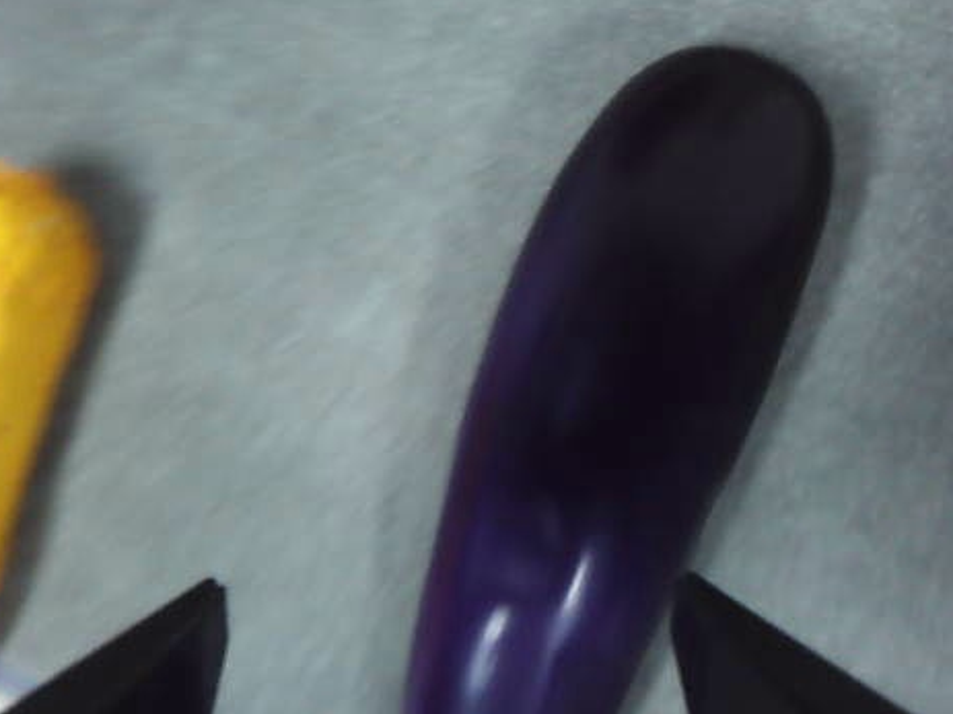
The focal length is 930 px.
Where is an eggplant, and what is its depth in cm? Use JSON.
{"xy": [663, 264], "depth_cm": 16.1}
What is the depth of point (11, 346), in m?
0.210
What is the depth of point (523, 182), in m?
0.208
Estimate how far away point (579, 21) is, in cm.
20.6
